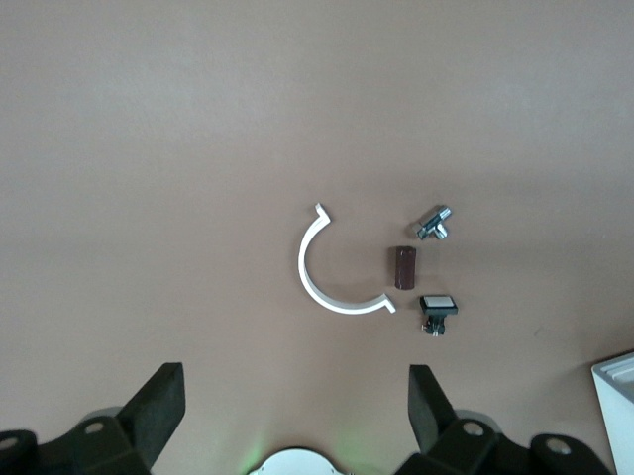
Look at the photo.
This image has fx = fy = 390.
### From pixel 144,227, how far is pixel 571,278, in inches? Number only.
26.1

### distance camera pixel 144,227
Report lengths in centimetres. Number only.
57.4

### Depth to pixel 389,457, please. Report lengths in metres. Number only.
0.693

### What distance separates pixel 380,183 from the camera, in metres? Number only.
0.555

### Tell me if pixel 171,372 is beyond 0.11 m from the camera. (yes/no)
yes

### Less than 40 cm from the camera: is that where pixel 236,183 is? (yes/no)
no

